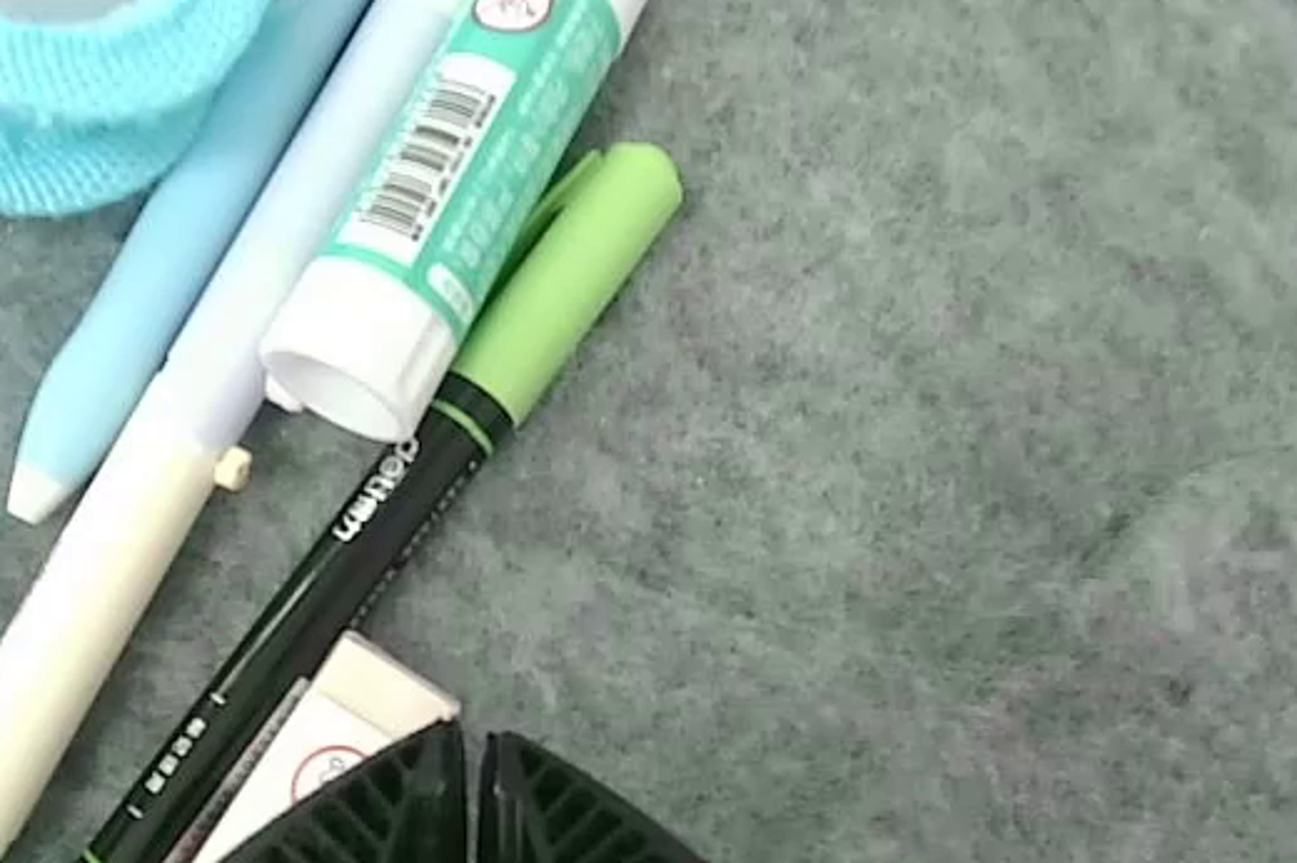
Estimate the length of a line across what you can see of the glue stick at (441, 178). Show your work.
Real span ≈ 1.8 cm
Edge pixels: (384, 146), (521, 222)
Apparent span = sqrt((521 - 384)^2 + (222 - 146)^2) = 157 px
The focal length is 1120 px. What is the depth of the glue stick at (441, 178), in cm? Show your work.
Depth = focal length * real span / apparent span = 1120 * 1.8 / 157 = 12.8 cm
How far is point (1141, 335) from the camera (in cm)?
15.8
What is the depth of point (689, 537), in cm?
14.5
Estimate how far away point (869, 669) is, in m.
0.146
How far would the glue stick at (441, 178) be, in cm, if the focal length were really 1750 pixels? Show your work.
Depth = focal length * real span / apparent span = 1750 * 1.8 / 157 = 20.1 cm
